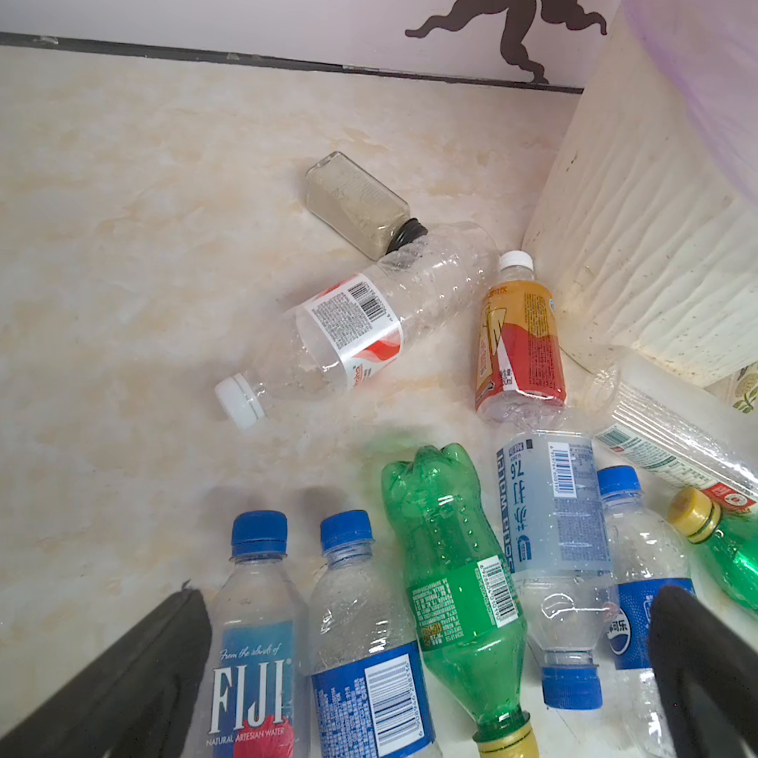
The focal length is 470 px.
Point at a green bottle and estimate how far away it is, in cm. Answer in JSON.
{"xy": [460, 590], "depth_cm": 24.6}
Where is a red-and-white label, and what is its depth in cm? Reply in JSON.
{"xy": [353, 314], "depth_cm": 30.6}
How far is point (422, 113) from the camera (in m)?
0.506
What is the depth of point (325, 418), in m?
0.334
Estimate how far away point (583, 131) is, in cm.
31.4
